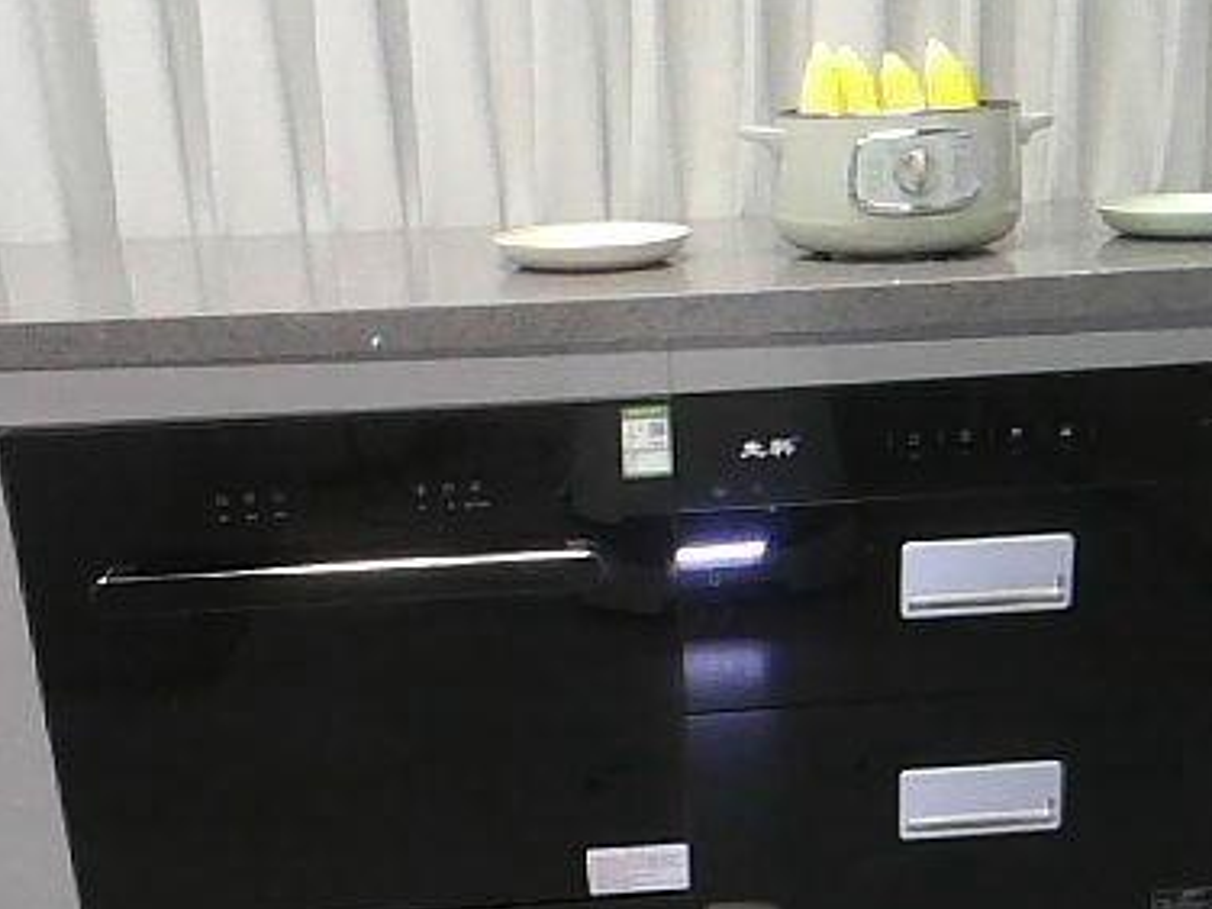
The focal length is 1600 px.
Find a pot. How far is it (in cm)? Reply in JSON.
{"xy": [888, 185], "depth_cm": 147.9}
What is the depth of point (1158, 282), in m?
1.424
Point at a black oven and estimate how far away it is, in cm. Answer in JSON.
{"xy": [430, 688], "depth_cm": 151.0}
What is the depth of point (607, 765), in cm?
155.9
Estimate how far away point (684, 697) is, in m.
1.544
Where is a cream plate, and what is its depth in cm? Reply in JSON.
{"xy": [559, 249], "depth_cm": 152.3}
